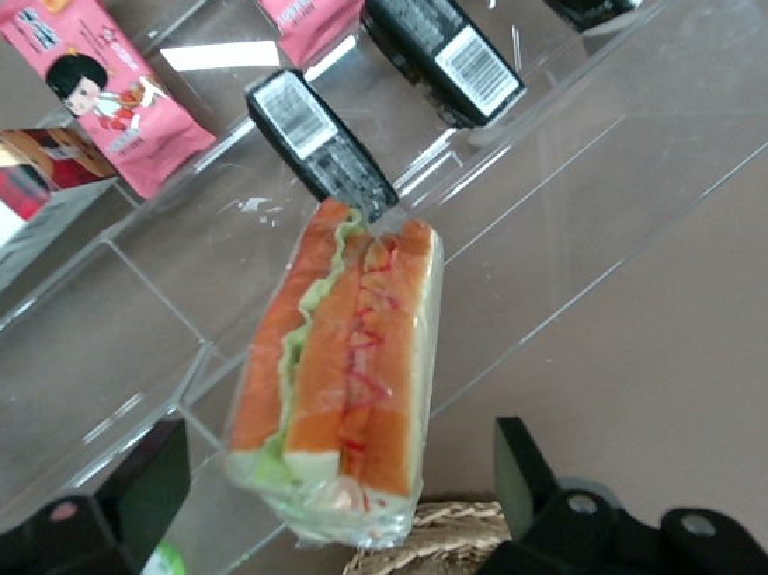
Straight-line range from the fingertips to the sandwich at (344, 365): 2.2 cm.
